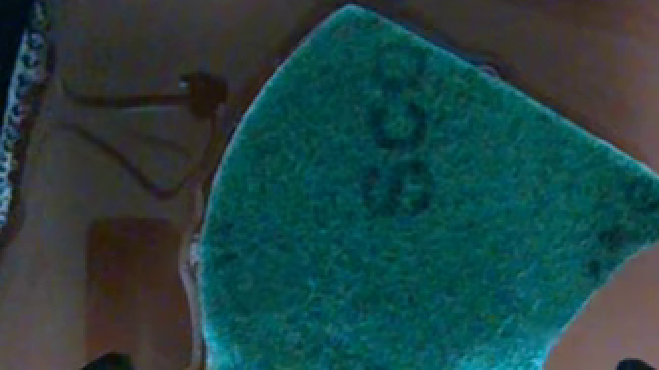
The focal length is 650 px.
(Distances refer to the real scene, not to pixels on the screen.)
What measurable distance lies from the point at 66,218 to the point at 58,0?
0.037 m

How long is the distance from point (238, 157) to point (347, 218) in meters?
0.019

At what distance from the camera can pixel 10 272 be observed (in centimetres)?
11.4

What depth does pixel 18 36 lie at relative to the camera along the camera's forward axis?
0.106 metres

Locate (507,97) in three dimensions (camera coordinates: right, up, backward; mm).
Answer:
(27, 13, -95)

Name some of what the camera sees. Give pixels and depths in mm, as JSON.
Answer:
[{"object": "green sponge", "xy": [408, 283], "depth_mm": 99}]

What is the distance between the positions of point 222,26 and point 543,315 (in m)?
0.073

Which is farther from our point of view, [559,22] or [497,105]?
[559,22]

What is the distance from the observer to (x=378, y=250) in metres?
0.098

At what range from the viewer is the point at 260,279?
0.329 feet

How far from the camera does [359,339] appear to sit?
100 millimetres

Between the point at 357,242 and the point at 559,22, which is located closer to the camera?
the point at 357,242

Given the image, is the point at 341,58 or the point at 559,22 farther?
the point at 559,22

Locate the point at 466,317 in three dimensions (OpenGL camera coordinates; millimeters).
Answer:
(22, -21, -101)

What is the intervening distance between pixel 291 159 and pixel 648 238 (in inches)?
2.33

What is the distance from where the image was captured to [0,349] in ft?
0.380

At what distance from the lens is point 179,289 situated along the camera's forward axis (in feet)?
0.388

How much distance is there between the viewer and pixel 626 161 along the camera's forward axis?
0.099m
